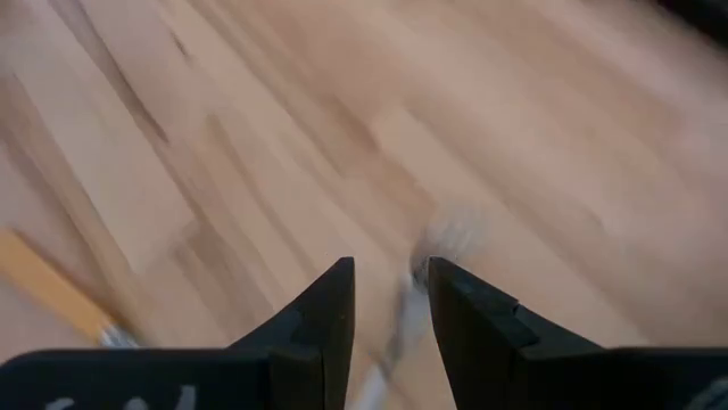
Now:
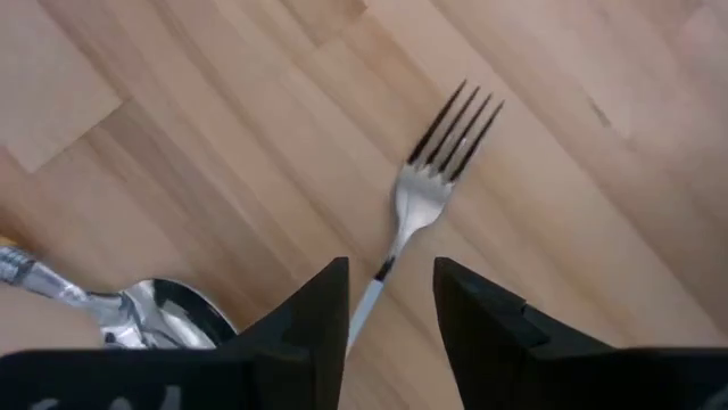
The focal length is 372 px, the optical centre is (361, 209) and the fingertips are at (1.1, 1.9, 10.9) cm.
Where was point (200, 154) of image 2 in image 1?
[252, 263]
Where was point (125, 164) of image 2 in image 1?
[199, 270]
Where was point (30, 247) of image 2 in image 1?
[129, 329]
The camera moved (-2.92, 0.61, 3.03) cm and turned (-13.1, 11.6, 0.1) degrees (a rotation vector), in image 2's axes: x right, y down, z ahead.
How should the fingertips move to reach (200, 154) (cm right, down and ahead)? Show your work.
Match in image 1: (252, 263)
Lens distortion: small
With the camera's turn undone = (252, 263) rotated by (13.1, -11.6, -0.1) degrees = (165, 178)
Shift in x = 165 - 200 = -35 px
Pixels from centre = 165 - 361 = -196 px
Depth = (focal length · move right - pixels from centre · move ahead) / shift = (372 · (-2.92) - (-196) · 3.03) / (-35) = (-1086.24 - (-593.88)) / (-35) = -492.36 / (-35) = 14.1 cm
Right of the camera = (x - centre x) · depth / focal length = (200 - 361) · 14.1 / 372 = -6.1 cm
Down from the camera = (y - centre y) · depth / focal length = (154 - 209) · 14.1 / 372 = -2.1 cm
From the fingertips = (right, down, depth) - fingertips = (-6.1, -2.1, 14.1) - (1.1, 1.9, 10.9) = (-7.2, -4.0, 3.2) cm
Is that point where the fingertips would close? no
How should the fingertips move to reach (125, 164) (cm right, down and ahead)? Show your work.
Match in image 1: (199, 270)
Lens distortion: small
With the camera's turn undone = (199, 270) rotated by (13.1, -11.6, -0.1) degrees = (102, 187)
Shift in x = 102 - 125 = -23 px
Pixels from centre = 102 - 361 = -259 px
Depth = (focal length · move right - pixels from centre · move ahead) / shift = (372 · (-2.92) - (-259) · 3.03) / (-23) = (-1086.24 - (-784.77)) / (-23) = -301.47 / (-23) = 13.1 cm
Right of the camera = (x - centre x) · depth / focal length = (125 - 361) · 13.1 / 372 = -8.3 cm
Down from the camera = (y - centre y) · depth / focal length = (164 - 209) · 13.1 / 372 = -1.6 cm
From the fingertips = (right, down, depth) - fingertips = (-8.3, -1.6, 13.1) - (1.1, 1.9, 10.9) = (-9.4, -3.5, 2.2) cm
Is that point where the fingertips would close? no
